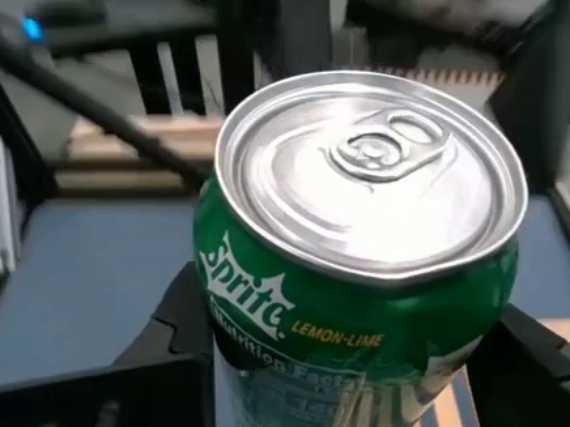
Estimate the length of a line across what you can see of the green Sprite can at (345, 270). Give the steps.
True size: about 5.8 cm
Opposite edges: (199, 270), (515, 270)
Size in pixels = 515 - 199 = 316 px
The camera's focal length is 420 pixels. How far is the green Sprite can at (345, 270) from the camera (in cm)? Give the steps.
Depth = focal length * true size / size in pixels = 420 * 5.8 / 316 = 7.7 cm
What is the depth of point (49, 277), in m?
0.483
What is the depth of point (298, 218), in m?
0.068
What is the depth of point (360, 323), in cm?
6.6
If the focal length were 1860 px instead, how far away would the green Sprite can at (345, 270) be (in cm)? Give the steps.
Depth = focal length * true size / size in pixels = 1860 * 5.8 / 316 = 34.1 cm
